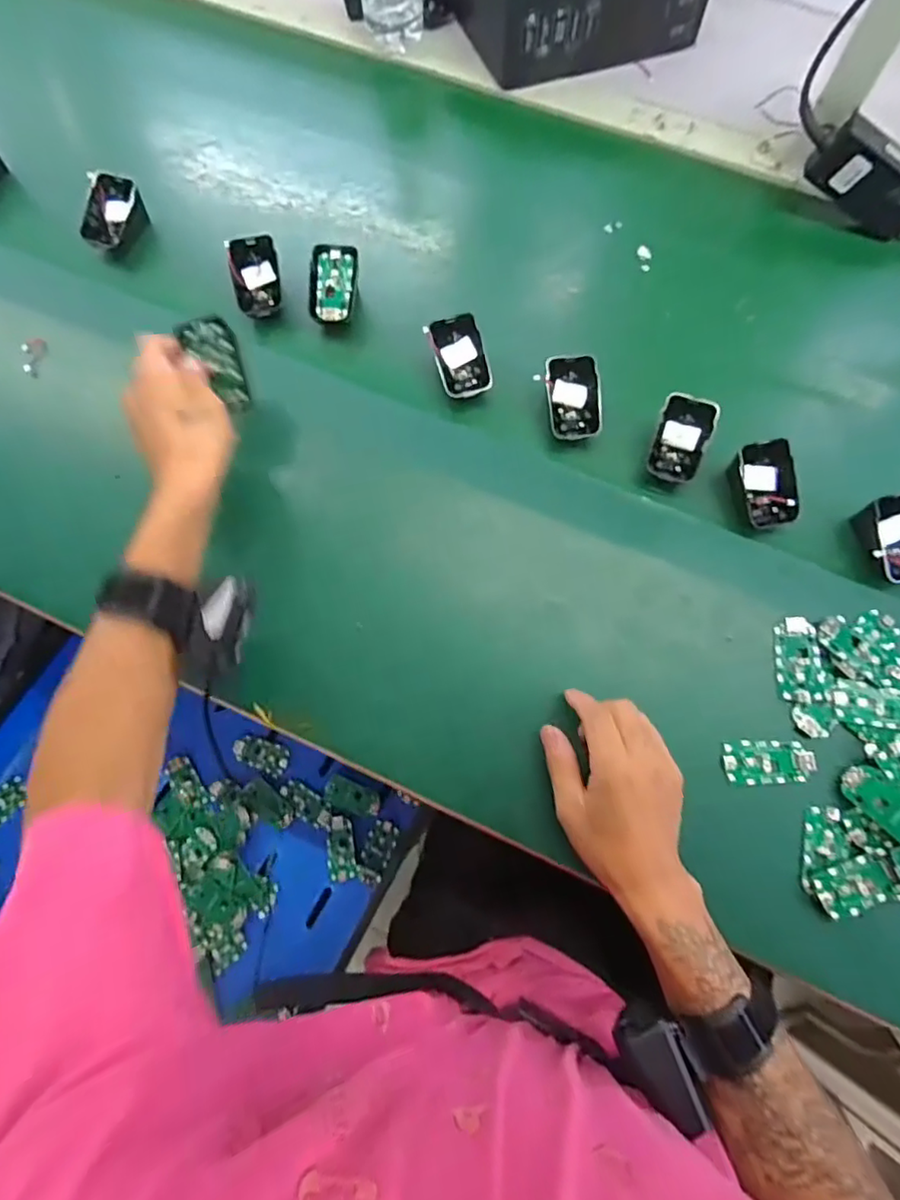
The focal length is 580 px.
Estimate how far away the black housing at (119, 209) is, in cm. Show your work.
Endpoints: (114, 175), (114, 257)
Physical size: about 8.0 cm
Size in pixels = 257 - 175 = 82 px
Distance = focal length * physical size / size in pixels = 580 * 8.0 / 82 = 56.6 cm
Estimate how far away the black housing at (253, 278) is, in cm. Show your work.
Endpoints: (249, 237), (262, 320)
Physical size: about 7.9 cm
Size in pixels = sqrt((262 - 249)^2 + (320 - 237)^2) = 84 px
Distance = focal length * physical size / size in pixels = 580 * 7.9 / 84 = 54.5 cm
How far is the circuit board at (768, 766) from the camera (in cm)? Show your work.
Endpoints: (720, 763), (816, 763)
Physical size: about 7.2 cm
Size in pixels = 816 - 720 = 96 px
Distance = focal length * physical size / size in pixels = 580 * 7.2 / 96 = 43.5 cm
